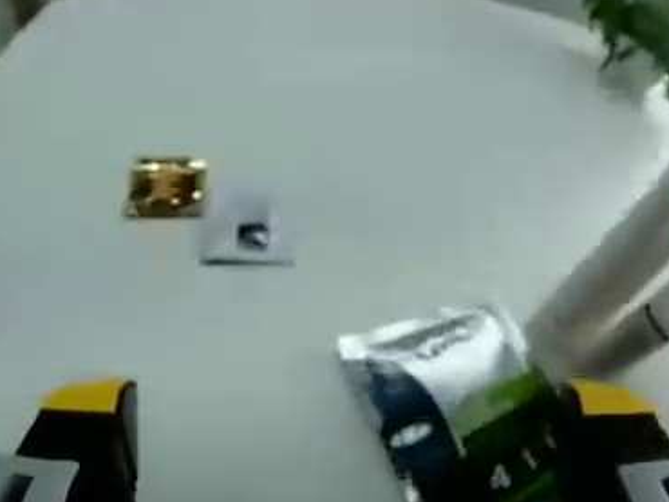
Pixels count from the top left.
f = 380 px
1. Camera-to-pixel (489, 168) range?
0.354 metres.
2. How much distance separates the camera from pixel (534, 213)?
0.321 metres.
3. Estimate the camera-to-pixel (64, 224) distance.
0.241 metres.
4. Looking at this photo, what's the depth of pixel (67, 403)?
0.078 metres.
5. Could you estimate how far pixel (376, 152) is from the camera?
0.342 metres.
